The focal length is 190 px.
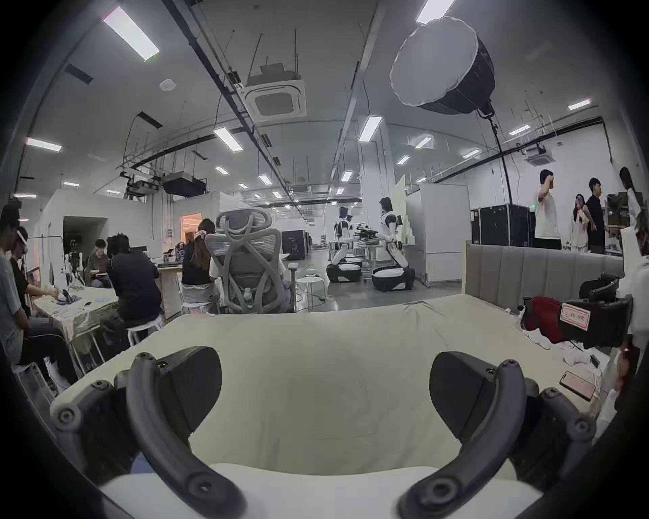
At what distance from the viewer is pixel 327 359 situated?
0.642 metres

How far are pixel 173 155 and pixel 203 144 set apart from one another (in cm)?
139.0

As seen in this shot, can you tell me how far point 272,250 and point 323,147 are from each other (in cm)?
664.3

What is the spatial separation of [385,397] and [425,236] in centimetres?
309.8

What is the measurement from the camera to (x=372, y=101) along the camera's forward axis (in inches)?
165.29

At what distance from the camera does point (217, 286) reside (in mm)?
1544

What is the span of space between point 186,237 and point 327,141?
612.9 cm

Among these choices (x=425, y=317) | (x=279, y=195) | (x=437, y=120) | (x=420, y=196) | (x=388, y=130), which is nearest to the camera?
(x=425, y=317)

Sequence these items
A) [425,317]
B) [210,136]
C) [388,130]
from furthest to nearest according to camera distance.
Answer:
1. [388,130]
2. [210,136]
3. [425,317]

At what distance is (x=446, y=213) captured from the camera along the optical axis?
2.830 meters

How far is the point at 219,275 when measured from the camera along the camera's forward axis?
4.080ft

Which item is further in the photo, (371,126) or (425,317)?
(371,126)

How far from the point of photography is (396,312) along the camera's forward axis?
3.353 ft

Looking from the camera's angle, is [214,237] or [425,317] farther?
[214,237]

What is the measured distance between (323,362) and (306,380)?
0.355 ft

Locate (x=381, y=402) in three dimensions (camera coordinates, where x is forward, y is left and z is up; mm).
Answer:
(404, -148, -376)

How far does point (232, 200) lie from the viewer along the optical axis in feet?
21.029

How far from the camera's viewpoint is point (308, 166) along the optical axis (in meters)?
7.284

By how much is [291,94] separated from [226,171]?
5.597 meters

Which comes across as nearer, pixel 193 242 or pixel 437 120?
pixel 193 242

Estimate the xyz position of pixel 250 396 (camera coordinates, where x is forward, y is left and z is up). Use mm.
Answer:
(440, 216, -394)

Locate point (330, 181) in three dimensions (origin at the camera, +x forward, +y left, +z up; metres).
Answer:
(7.806, -0.213, 3.361)

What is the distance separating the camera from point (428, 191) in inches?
110.88
